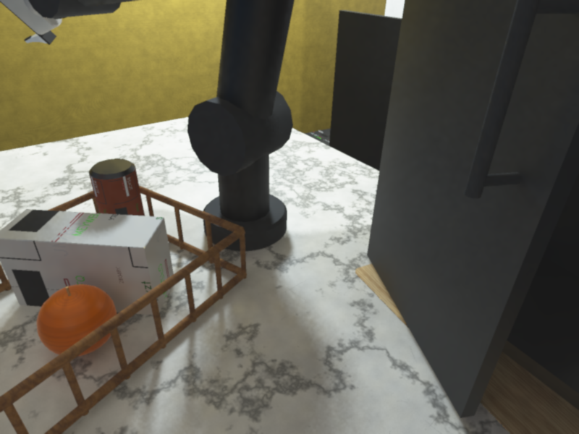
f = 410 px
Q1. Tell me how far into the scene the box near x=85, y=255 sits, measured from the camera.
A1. 435 millimeters

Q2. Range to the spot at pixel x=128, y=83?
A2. 2532 millimeters

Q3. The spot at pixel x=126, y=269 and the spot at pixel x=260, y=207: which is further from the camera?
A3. the spot at pixel x=260, y=207

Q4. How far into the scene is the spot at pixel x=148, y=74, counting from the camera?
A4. 2567 millimeters

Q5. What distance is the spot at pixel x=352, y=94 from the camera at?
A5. 1266 millimeters

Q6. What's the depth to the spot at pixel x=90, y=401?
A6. 369 millimeters

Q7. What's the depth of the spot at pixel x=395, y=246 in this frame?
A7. 477 millimeters

